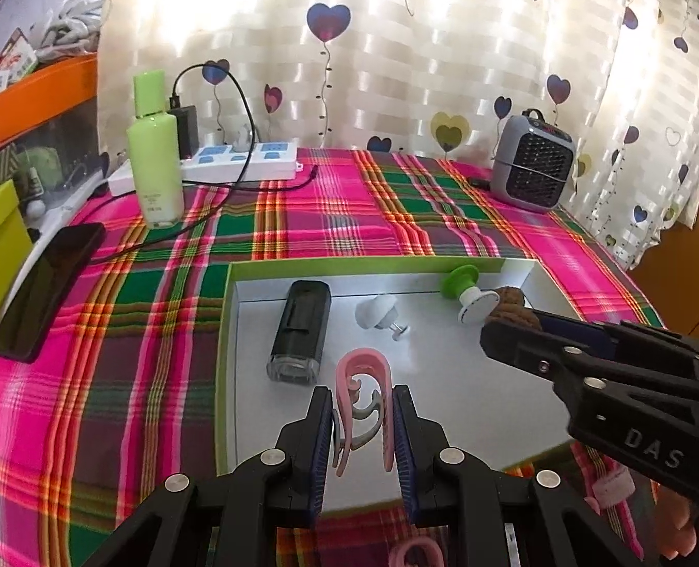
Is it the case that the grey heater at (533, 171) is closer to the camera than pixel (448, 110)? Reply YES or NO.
YES
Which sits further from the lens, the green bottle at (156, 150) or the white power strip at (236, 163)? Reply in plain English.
It's the white power strip.
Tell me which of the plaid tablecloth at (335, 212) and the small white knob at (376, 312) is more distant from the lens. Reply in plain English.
That would be the plaid tablecloth.
